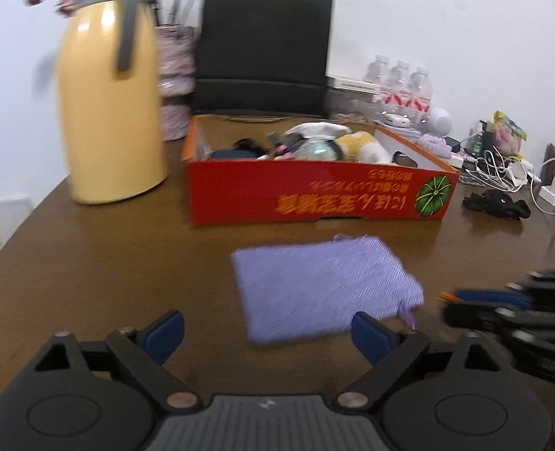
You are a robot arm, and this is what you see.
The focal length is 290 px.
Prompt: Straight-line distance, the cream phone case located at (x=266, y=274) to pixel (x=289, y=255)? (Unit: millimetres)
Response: can't see any cream phone case

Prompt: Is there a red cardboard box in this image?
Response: yes

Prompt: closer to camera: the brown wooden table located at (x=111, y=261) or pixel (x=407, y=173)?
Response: brown wooden table located at (x=111, y=261)

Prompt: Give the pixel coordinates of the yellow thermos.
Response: (x=109, y=97)

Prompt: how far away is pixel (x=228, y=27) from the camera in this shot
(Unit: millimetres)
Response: 439

